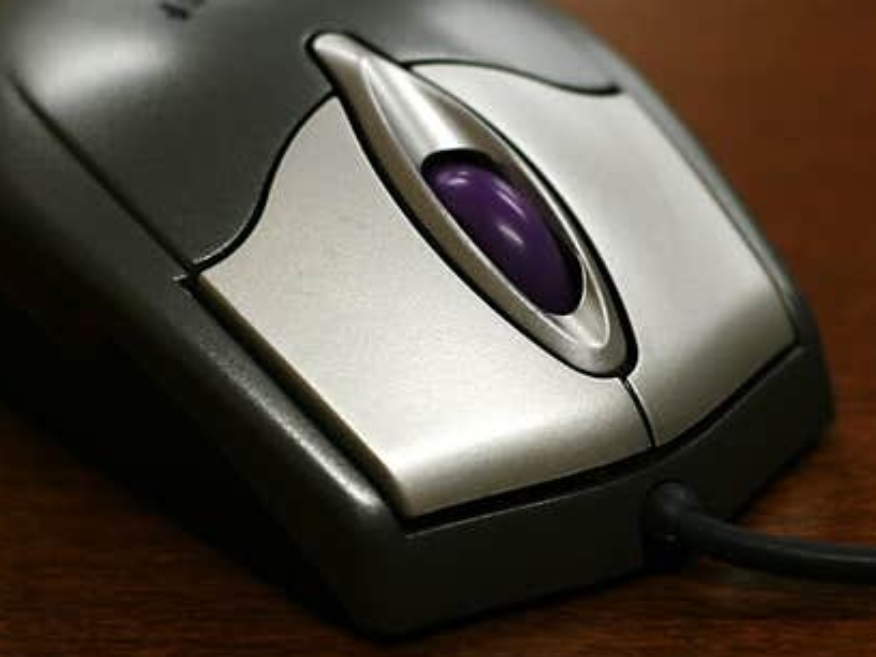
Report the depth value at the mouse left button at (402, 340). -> Its depth is about 0.332 m.
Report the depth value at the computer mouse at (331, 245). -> Its depth is about 0.339 m.
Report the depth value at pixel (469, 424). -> Its depth is about 0.328 m.
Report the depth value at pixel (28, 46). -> Its depth is about 0.364 m.
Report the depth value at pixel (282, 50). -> Its depth is about 0.360 m.
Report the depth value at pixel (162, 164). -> Its depth is about 0.346 m.
